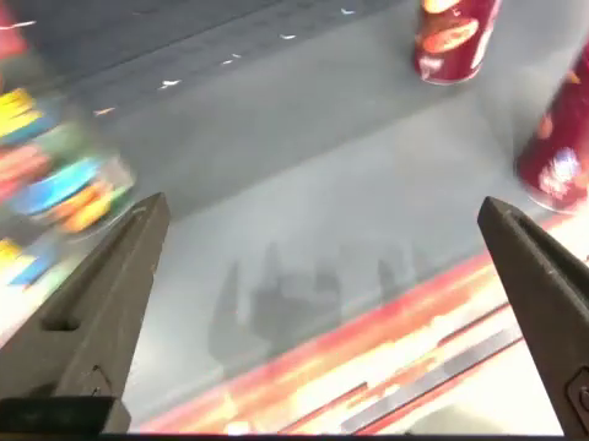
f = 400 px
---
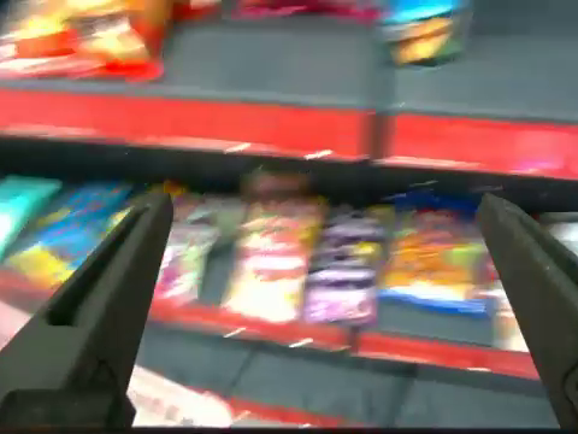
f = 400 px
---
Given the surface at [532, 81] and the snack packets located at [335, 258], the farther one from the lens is the snack packets located at [335, 258].
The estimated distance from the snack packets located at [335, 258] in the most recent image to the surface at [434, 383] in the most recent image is 512mm.
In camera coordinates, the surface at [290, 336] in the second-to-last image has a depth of 273mm.
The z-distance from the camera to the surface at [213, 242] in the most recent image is 714mm.
